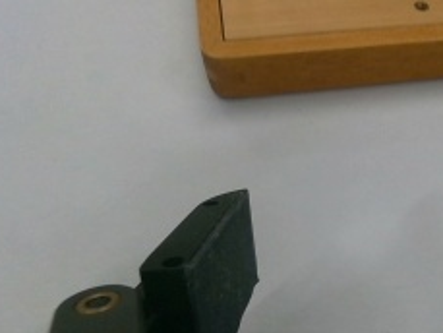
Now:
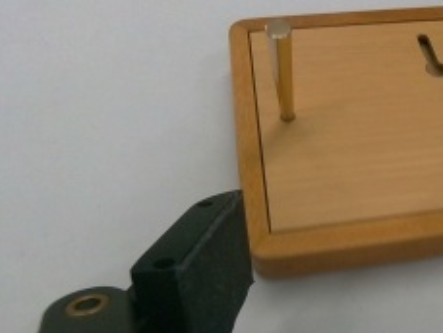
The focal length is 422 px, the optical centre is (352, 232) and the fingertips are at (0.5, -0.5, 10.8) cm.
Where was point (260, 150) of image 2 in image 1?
out of view
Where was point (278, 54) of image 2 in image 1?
out of view
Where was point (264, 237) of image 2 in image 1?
[218, 42]
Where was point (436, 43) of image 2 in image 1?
out of view
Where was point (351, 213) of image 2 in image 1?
[299, 29]
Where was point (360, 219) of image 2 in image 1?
[308, 33]
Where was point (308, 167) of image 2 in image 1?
out of view
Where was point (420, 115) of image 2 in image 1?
out of view
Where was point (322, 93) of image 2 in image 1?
out of view
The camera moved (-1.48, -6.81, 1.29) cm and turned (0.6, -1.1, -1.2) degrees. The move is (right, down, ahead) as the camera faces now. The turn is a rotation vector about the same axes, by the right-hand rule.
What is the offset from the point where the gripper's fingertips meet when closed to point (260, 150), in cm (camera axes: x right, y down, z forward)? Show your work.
Match in image 1: out of view, so can't triangulate
Estimated depth ≈ 15.5 cm
Right of the camera = (x - centre x) × depth / focal length = (260 - 352) × 15.5 / 422 = -3.4 cm
Down from the camera = (y - centre y) × depth / focal length = (150 - 232) × 15.5 / 422 = -3.0 cm
From the fingertips = (right, down, depth) - fingertips = (-3.4, -3.0, 15.5) - (0.5, -0.5, 10.8) = (-3.9, -2.5, 4.7) cm
Between the fingers? no
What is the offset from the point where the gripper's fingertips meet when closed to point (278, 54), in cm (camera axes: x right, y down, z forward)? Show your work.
Match in image 1: out of view, so can't triangulate
Estimated depth ≈ 13.9 cm
Right of the camera = (x - centre x) × depth / focal length = (278 - 352) × 13.9 / 422 = -2.4 cm
Down from the camera = (y - centre y) × depth / focal length = (54 - 232) × 13.9 / 422 = -5.9 cm
From the fingertips = (right, down, depth) - fingertips = (-2.4, -5.9, 13.9) - (0.5, -0.5, 10.8) = (-2.9, -5.4, 3.1) cm
Between the fingers? no
